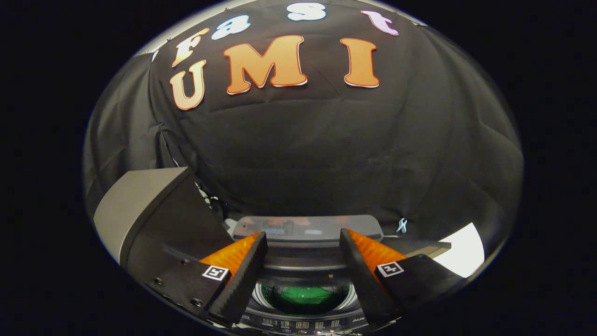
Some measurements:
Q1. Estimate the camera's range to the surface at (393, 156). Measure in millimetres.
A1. 726 mm.

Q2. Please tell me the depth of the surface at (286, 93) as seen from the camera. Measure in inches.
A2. 22.5 in.

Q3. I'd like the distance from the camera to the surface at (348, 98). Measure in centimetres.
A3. 56.7 cm.

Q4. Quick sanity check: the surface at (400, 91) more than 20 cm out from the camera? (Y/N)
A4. Y.

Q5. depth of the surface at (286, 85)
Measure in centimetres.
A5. 54.6 cm.

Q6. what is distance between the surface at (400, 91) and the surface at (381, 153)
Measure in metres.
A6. 0.395 m.

